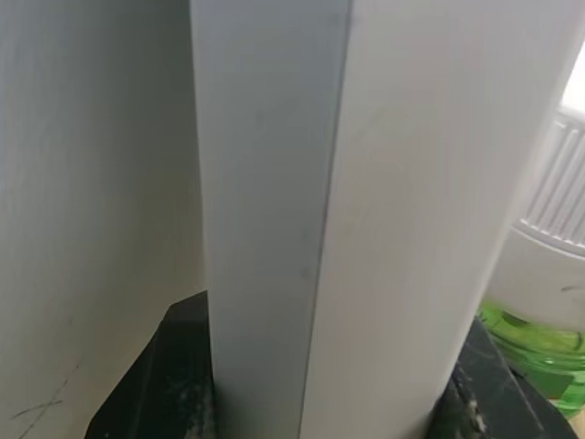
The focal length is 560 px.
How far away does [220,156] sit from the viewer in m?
0.054

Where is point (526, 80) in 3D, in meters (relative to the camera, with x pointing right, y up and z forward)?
(0.020, 0.012, 0.052)

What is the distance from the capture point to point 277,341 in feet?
0.196

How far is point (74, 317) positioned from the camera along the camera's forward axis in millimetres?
86

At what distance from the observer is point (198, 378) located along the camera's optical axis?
65 millimetres

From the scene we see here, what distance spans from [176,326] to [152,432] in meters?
0.017

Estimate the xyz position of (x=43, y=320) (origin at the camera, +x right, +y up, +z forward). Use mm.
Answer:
(-37, -15, 80)

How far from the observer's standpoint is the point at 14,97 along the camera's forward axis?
67 mm

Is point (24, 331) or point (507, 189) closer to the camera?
point (507, 189)

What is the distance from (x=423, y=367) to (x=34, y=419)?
0.062 metres

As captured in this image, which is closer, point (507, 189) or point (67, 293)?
point (507, 189)

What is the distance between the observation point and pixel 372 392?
0.062m

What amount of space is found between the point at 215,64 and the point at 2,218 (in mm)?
38

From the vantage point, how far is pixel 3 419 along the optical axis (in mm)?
79

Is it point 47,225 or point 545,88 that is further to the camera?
point 47,225

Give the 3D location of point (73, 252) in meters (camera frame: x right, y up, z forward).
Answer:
(-0.033, -0.005, 0.081)

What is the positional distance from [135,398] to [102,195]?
3.3cm

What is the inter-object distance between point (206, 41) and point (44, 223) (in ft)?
0.131

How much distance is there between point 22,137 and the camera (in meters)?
0.069

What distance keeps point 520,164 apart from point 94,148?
56mm

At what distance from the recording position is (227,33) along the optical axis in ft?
0.163
